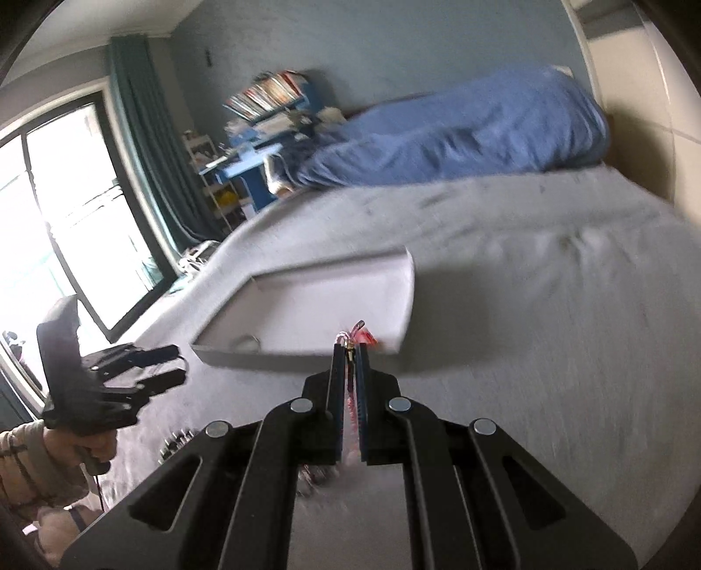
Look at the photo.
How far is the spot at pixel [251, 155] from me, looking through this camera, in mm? 1503mm
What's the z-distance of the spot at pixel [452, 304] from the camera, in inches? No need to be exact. 12in
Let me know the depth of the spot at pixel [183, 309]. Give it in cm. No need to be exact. 53cm
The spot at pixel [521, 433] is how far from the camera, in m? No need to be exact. 0.15m
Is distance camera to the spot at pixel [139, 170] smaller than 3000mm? yes
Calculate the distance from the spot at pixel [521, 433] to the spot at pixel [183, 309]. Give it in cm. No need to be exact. 63cm
